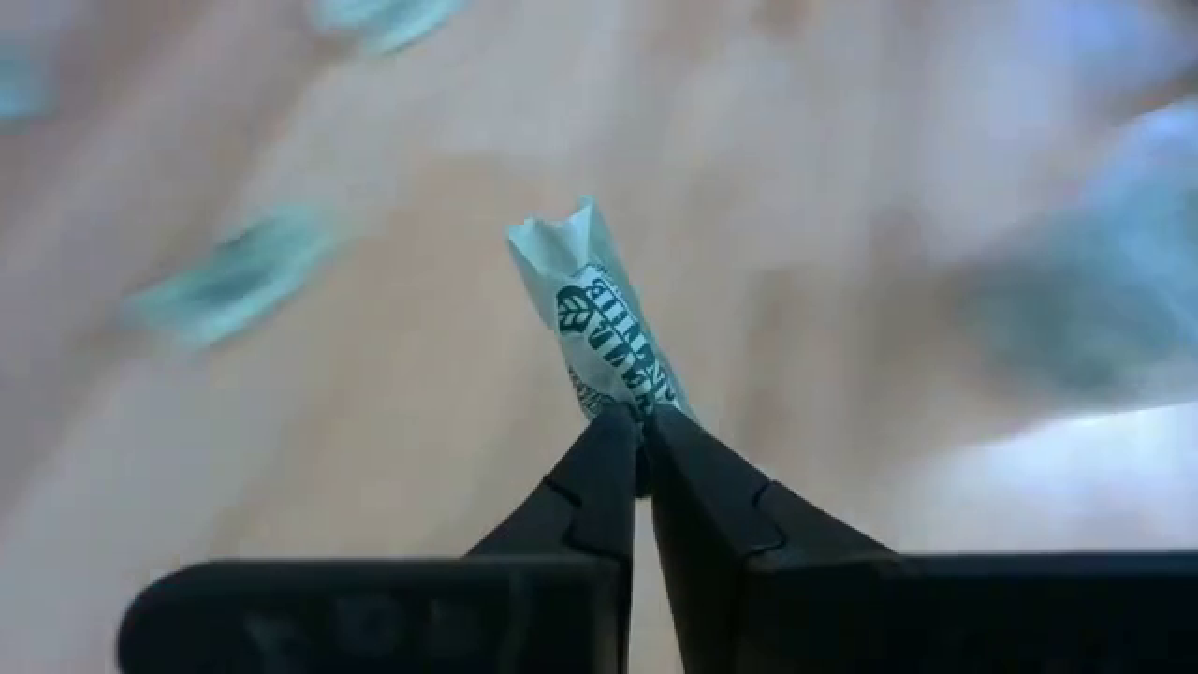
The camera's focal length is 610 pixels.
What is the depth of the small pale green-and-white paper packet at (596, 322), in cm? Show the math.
True size ≈ 1.6 cm
Edge pixels: (558, 340), (638, 303)
Size in the image = √((638 − 558)² + (340 − 303)²) = 88 px
Depth = focal length × true size ÷ size in the image = 610 × 1.6 ÷ 88 = 11.1 cm
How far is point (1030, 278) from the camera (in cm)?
22.7
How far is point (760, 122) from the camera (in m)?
0.271
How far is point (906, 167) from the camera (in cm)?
29.1
